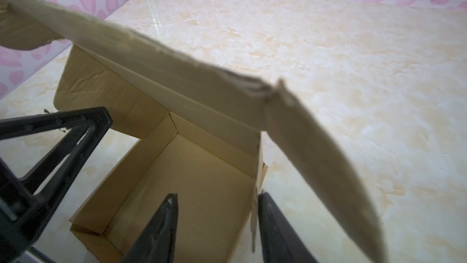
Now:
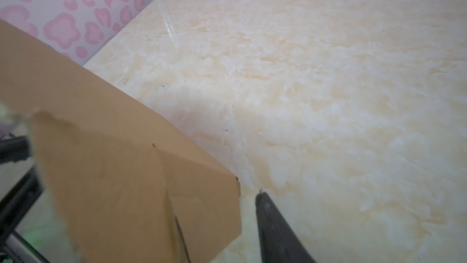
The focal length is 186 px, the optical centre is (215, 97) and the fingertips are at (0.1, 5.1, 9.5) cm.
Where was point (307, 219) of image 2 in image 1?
[292, 194]
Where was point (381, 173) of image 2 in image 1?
[354, 154]
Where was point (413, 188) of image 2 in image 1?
[380, 167]
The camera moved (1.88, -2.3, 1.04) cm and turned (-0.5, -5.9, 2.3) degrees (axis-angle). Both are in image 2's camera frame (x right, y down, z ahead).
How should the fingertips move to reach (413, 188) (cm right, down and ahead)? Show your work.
In image 1: (380, 167)
Lens distortion: small
With the camera's turn undone = (380, 167) rotated by (0.5, 5.9, -2.3) degrees = (420, 165)
Disparity in y = 165 - 188 = -23 px
Pixels from centre = 165 - 97 = 68 px
Depth = (focal length · move down - pixels from centre · move ahead) / disparity = (186 · (-2.3) - 68 · 1.04) / (-23) = (-427.8 - 70.72) / (-23) = -498.52 / (-23) = 21.7 cm
Right of the camera ≈ 23.2 cm
Down from the camera ≈ 9.9 cm
From the fingertips = (right, down, depth) - fingertips = (23.2, 9.9, 21.7) - (0.1, 5.1, 9.5) = (23.1, 4.8, 12.2) cm
Between the fingers? no
